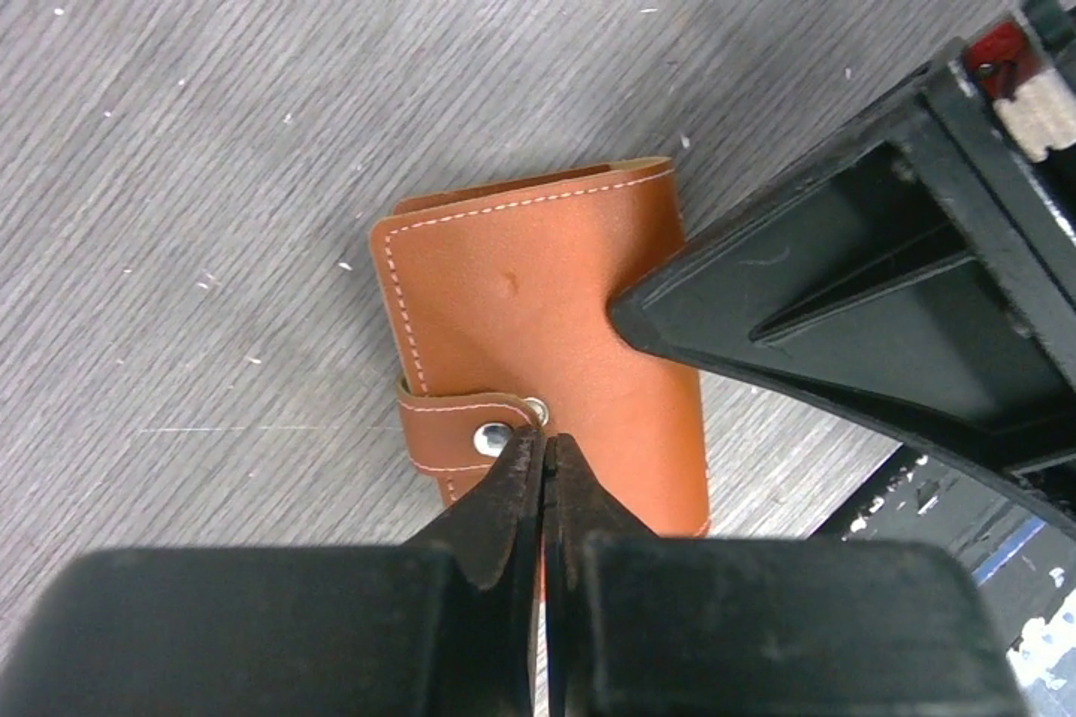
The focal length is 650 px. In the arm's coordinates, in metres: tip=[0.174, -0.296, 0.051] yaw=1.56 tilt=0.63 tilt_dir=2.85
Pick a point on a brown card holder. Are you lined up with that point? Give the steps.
Brown card holder: pixel (505, 257)
Going straight down, the gripper lands at: (516, 392)
Error right in the picture ≈ -0.006 m
Error up in the picture ≈ 0.041 m
Picture right, in the arm's axes = (cos(yaw), sin(yaw)) = (cos(1.56), sin(1.56)) = (0.011, 1.000)
Picture up, in the arm's axes = (-sin(yaw), cos(yaw)) = (-1.000, 0.011)
Move = error right * picture right + error up * picture up = -0.006 * (0.011, 1.000) + 0.041 * (-1.000, 0.011) = (-0.041, -0.006) m
Goal = tip + move = (0.174, -0.296) + (-0.041, -0.006) = (0.133, -0.302) m
Length of the move = sqrt((-0.041)^2 + (-0.006)^2) = 0.041 m
Lined up (within 0.02 m)? 0.041 >= 0.02, so no
